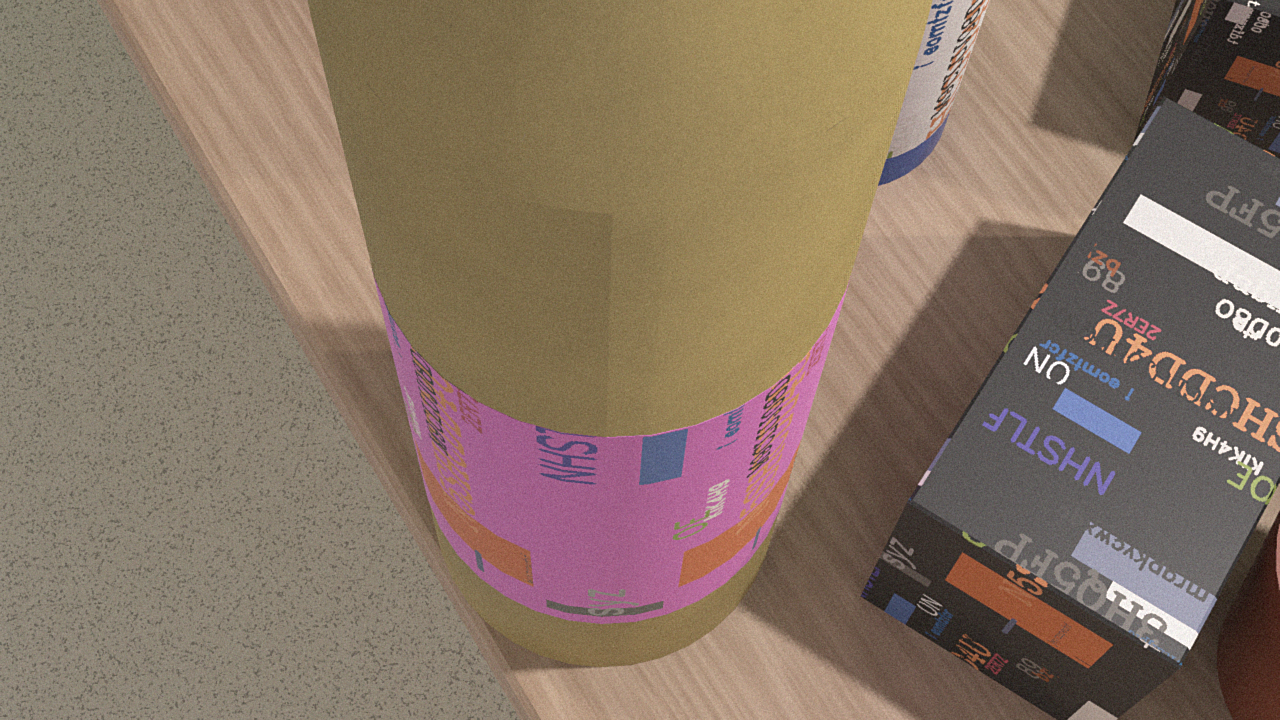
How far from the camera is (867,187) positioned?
0.260 meters

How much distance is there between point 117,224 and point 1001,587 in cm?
105.5

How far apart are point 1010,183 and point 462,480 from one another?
0.721ft

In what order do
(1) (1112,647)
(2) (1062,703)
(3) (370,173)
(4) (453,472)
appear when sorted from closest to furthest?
1. (3) (370,173)
2. (4) (453,472)
3. (1) (1112,647)
4. (2) (1062,703)

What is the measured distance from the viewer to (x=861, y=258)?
48.6 centimetres

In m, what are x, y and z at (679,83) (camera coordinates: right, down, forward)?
(0.005, -0.034, 0.214)

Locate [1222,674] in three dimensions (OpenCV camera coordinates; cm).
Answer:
(14.4, 7.8, 43.5)

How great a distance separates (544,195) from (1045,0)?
339 millimetres

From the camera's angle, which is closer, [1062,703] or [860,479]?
[1062,703]

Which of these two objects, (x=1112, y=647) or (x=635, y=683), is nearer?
(x=1112, y=647)

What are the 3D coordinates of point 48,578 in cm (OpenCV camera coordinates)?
(-40.7, 15.0, 120.4)

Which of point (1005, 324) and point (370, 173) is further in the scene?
point (1005, 324)

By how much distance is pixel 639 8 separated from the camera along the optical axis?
207mm

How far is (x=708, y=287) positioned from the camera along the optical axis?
0.815 ft

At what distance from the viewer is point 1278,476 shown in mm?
384

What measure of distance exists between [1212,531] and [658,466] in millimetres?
140

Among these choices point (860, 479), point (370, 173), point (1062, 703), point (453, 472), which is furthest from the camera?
point (860, 479)

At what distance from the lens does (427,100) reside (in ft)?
0.730

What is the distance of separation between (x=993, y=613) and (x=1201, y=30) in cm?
16.3

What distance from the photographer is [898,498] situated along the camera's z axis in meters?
0.457

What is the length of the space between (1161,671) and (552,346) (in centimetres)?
17.9

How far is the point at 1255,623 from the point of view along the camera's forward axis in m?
0.394

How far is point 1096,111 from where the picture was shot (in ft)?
1.665
